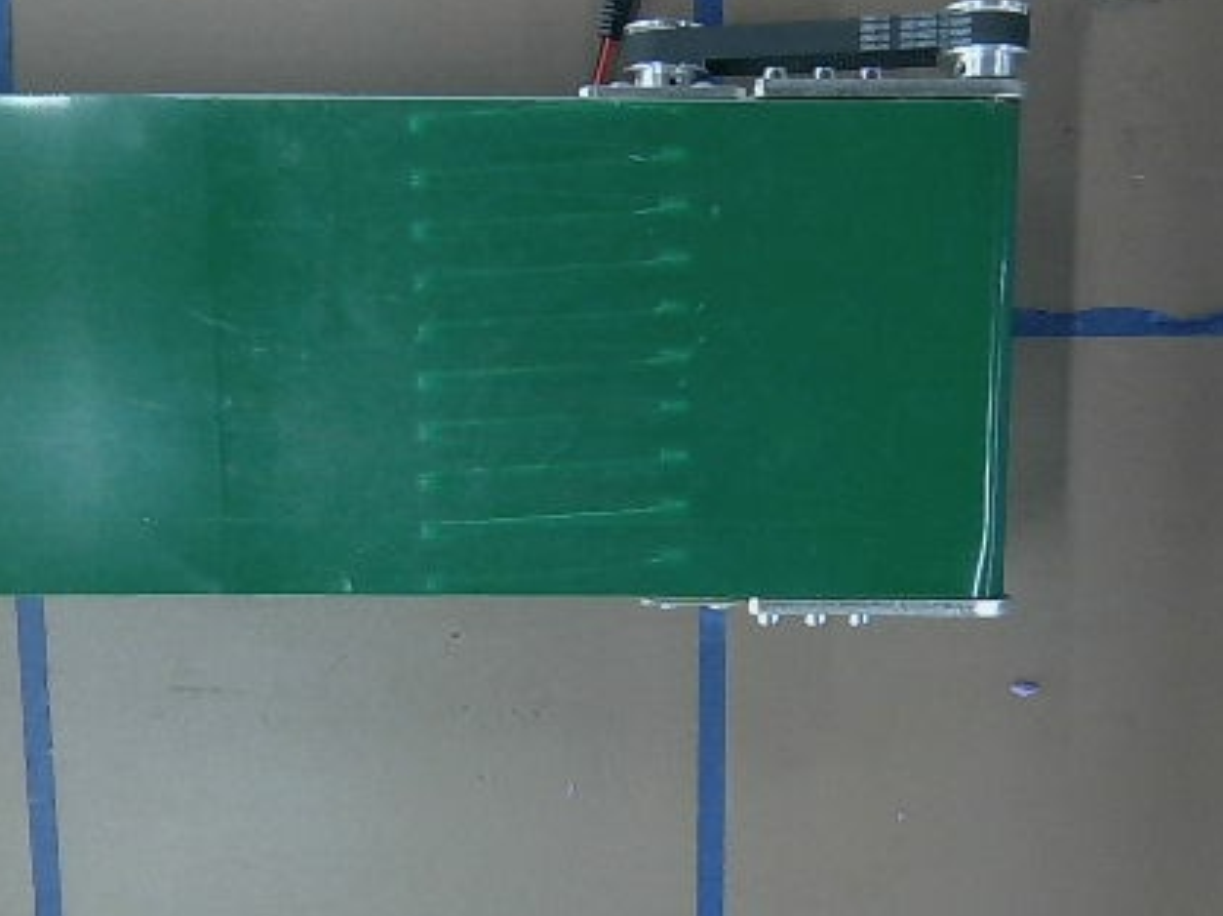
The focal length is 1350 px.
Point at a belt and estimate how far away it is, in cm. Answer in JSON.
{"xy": [381, 338], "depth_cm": 40.5}
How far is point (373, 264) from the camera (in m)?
0.403
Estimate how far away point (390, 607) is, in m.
0.485
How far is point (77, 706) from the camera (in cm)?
48.8
